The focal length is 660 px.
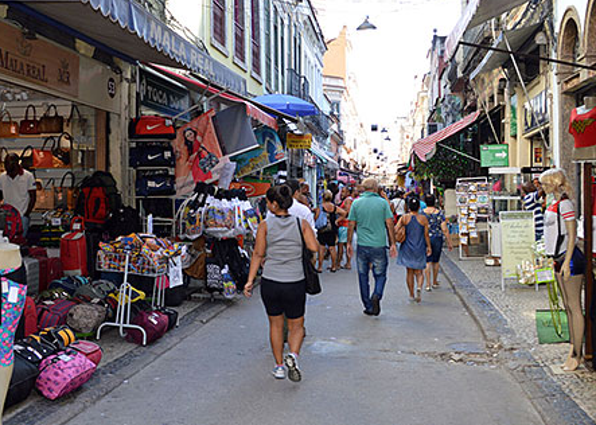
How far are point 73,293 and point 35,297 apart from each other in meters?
0.41

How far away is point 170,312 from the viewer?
7.96 meters

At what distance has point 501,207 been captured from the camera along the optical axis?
49.6 ft

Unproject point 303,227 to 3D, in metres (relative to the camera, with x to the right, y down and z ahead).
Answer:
(0.05, 0.14, 6.09)

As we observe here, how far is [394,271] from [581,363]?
839 cm

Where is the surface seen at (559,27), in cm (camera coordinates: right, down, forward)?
(504, -357, 1267)

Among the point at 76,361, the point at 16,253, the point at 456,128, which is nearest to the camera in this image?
the point at 16,253

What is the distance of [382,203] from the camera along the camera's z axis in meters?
9.09

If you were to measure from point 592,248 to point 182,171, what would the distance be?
21.3ft

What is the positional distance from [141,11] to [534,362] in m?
5.33

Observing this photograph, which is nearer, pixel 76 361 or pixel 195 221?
pixel 76 361

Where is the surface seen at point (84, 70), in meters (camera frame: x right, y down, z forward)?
(-3.08, -2.04, 9.49)

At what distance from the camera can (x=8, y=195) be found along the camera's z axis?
9.88 meters

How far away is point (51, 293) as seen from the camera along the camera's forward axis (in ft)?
24.4

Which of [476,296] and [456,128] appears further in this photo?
[456,128]

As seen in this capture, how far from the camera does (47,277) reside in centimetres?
834

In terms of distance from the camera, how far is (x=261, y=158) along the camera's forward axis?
13682 millimetres

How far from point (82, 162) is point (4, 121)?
1.27m

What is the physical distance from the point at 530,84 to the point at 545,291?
7.51 meters

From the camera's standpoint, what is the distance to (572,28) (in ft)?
40.5

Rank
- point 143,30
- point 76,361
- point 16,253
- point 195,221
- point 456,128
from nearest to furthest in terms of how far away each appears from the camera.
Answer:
point 16,253
point 76,361
point 143,30
point 195,221
point 456,128

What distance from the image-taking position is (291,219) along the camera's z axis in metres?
6.06

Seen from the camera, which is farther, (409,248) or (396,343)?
(409,248)
